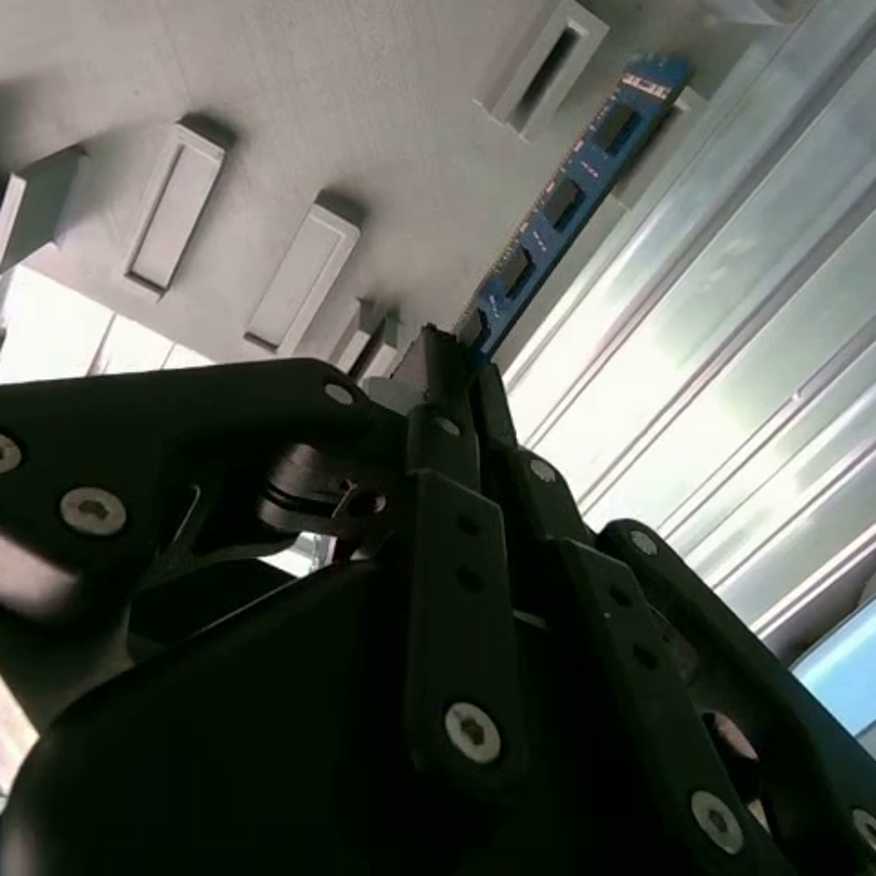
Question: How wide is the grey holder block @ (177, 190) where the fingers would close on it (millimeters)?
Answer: 17 millimetres

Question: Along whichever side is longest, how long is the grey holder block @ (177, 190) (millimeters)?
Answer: 57 millimetres

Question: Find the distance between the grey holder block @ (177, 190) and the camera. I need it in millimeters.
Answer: 225 millimetres

